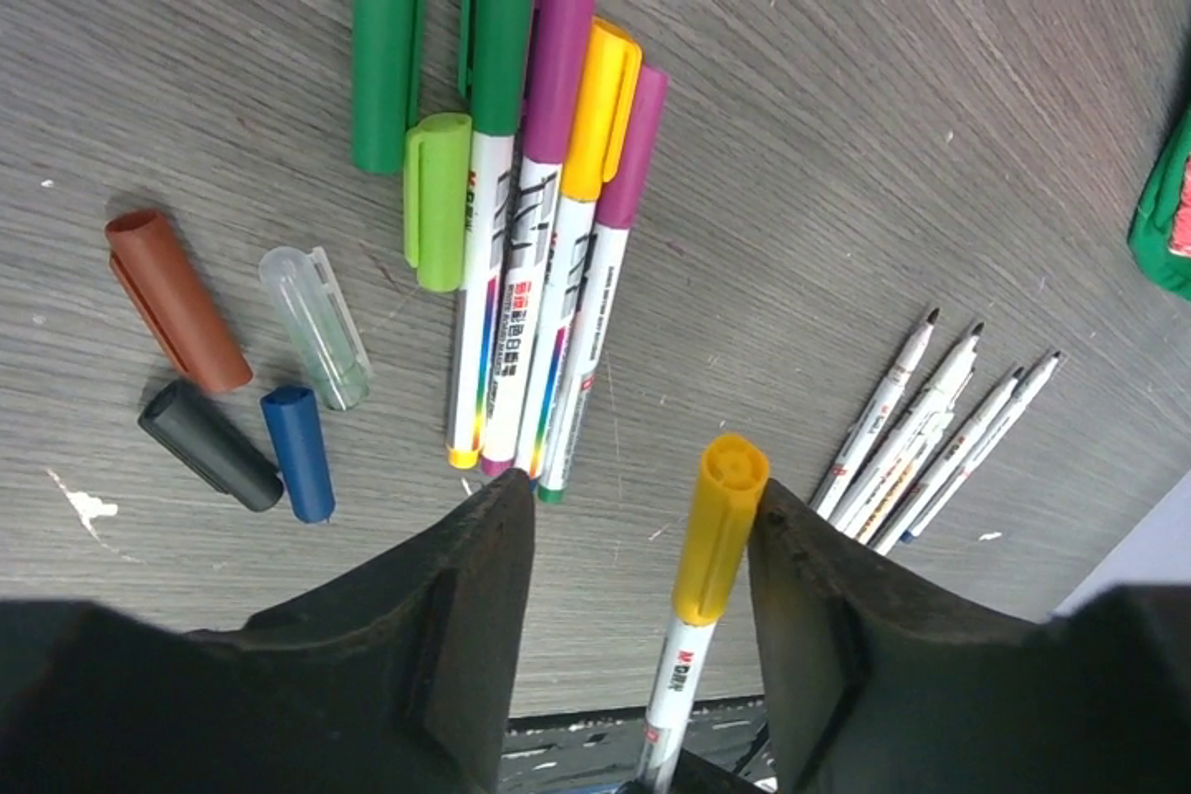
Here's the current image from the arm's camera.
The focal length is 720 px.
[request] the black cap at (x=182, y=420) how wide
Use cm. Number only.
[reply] 1.4
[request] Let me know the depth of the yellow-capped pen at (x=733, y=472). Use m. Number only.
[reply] 0.124
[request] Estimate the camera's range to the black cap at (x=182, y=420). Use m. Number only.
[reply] 0.165
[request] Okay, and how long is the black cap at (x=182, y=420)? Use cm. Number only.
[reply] 4.0
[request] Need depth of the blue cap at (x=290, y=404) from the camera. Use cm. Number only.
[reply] 17.3
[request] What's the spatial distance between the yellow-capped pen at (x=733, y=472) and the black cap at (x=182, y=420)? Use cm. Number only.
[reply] 13.0
